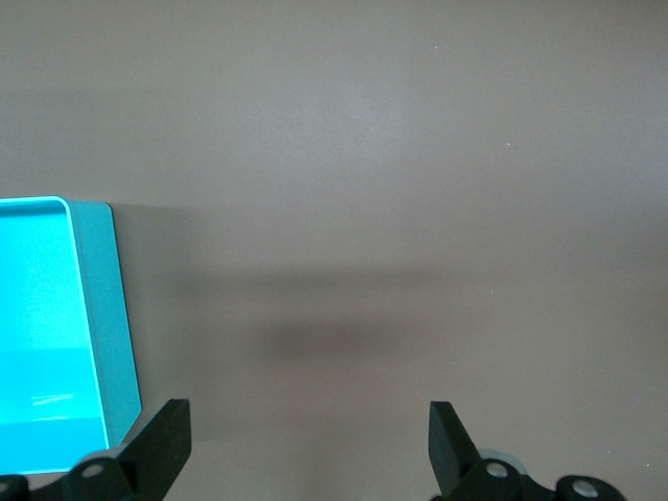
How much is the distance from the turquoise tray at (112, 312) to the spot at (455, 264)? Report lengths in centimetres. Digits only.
44.9
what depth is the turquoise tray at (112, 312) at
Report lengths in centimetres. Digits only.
50.8
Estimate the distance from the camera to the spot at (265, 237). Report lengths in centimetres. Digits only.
53.4
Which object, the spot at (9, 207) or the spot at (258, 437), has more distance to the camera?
spot at (258, 437)
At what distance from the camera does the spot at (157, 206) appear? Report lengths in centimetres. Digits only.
52.5
